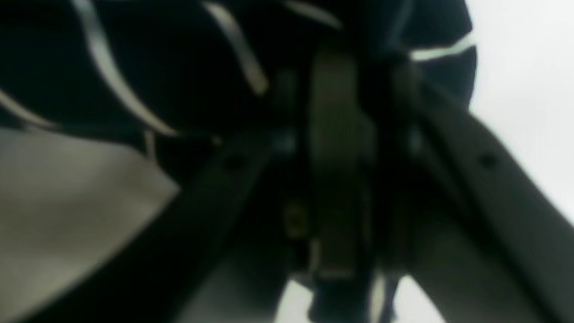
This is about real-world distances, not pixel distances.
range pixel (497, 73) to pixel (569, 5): 0.042 m
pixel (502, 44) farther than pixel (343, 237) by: 0.101 m
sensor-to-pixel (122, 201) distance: 0.177 m
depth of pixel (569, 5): 0.204 m
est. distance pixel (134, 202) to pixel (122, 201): 0.004 m
